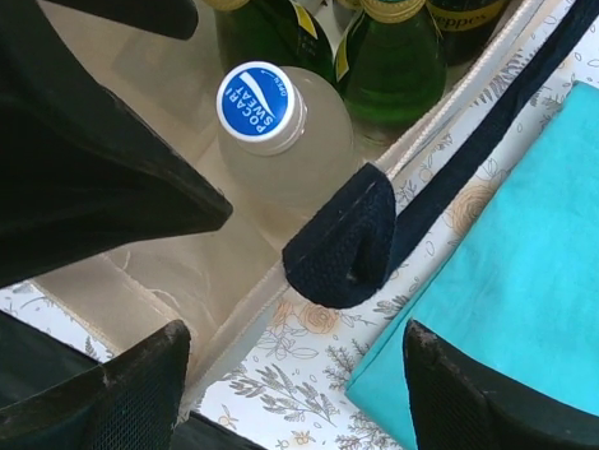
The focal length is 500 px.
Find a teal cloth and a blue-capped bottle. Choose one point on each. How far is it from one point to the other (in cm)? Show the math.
Teal cloth: pixel (571, 290), depth ≈ 33.1 cm
Blue-capped bottle: pixel (286, 134), depth ≈ 18.4 cm
Gap in the image plane ≈ 19.7 cm
Depth gap = 33.1 − 18.4 = 14.7 cm
Distance = √(gap in the image plane² + depth gap²) = √(19.7² + 14.7²) = 24.6 cm
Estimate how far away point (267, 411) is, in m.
0.40
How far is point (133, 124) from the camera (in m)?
0.10
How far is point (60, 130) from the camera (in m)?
0.09
